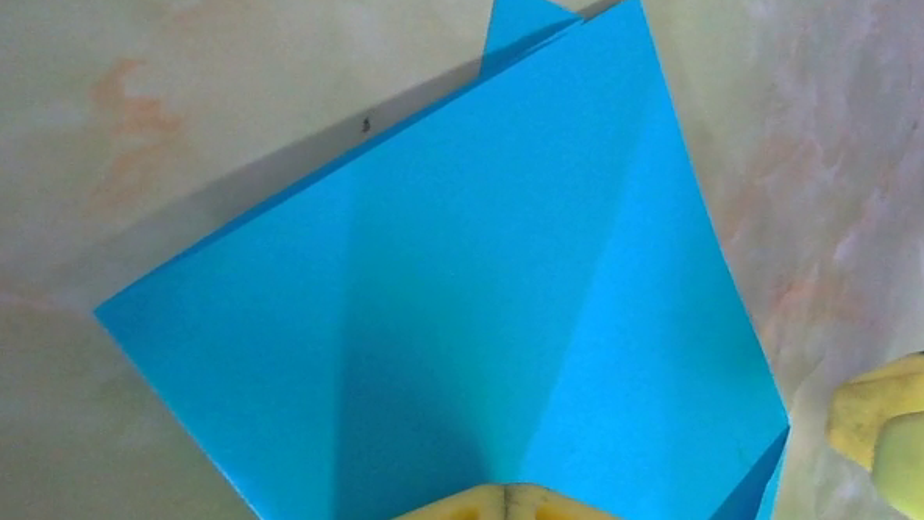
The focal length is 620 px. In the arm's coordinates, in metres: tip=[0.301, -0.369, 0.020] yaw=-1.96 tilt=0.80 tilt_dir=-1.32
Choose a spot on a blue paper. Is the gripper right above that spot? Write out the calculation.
Blue paper: at (493, 297)
Where the gripper would land: (499, 473)
Gap right in the image ≈ -0.002 m
Gap up in the image ≈ 0.027 m
Image right, in the arm's axes = (cos(yaw), sin(yaw)) = (cos(-1.96), sin(-1.96)) = (-0.379, -0.925)
Image up, in the arm's axes = (-sin(yaw), cos(yaw)) = (0.925, -0.379)
Move = gap right × image right + gap up × image up = -0.002 × (-0.379, -0.925) + 0.027 × (0.925, -0.379) = (0.026, -0.008) m
New position = tip + move = (0.301, -0.369) + (0.026, -0.008) = (0.327, -0.377) m
Distance to move = √(0.026² + (-0.008)²) = 0.027 m
Lined up (within 0.02 m)? 0.027 ≥ 0.02, so no
